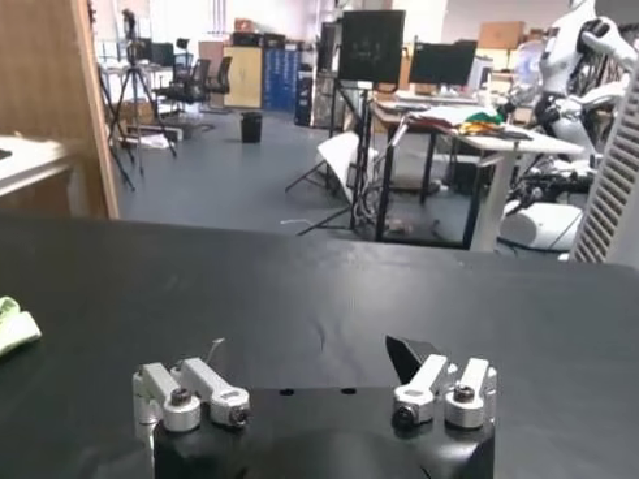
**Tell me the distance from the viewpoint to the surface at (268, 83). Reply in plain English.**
The range from the camera to the surface at (268, 83) is 7.34 m.

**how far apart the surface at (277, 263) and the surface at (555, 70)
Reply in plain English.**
The surface at (555, 70) lies at a distance from the surface at (277, 263) of about 2.50 m.

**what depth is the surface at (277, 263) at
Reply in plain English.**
From the lens, the surface at (277, 263) is about 0.57 m away.

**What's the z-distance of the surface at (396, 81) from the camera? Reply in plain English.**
The surface at (396, 81) has a depth from the camera of 2.07 m.

